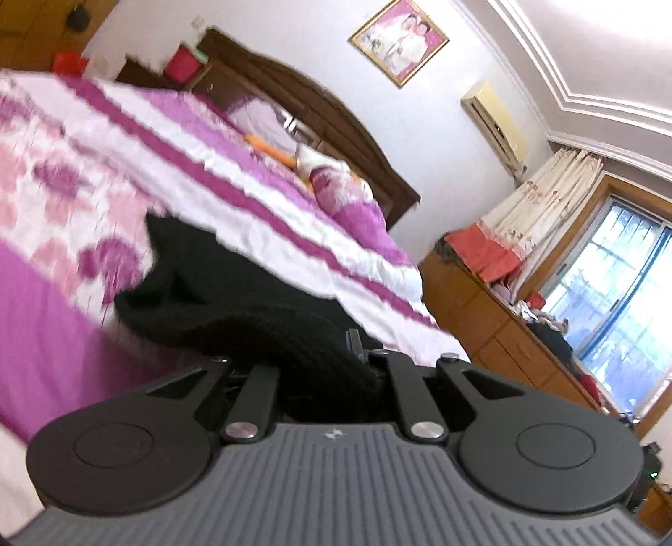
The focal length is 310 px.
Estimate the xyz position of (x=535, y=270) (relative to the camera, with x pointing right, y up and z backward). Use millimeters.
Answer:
(1658, -52, -2225)

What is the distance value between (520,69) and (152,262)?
3.108 m

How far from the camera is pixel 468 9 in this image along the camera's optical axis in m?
1.827

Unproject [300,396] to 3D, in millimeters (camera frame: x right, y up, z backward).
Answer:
(-11, -42, -93)

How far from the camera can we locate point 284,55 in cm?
190.4

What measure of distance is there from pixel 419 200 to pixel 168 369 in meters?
2.556

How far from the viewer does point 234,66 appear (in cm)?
182.6

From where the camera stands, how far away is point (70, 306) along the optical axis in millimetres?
195

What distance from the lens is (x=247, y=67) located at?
1847 millimetres

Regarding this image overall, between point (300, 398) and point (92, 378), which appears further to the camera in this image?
point (92, 378)

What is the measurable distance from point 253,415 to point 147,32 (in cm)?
272.1

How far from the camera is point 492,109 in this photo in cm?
218.7

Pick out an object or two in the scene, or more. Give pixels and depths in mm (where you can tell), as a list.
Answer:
- dark wooden headboard (336, 126): 2186 mm
- cluttered wooden dresser (504, 328): 1807 mm
- black knitted garment (235, 303)
- window (609, 286)

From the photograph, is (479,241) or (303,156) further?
(479,241)

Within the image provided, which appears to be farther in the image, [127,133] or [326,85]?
[326,85]

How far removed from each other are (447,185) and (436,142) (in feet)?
1.315

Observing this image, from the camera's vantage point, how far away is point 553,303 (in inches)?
85.99

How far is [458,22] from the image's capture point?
1.929 m
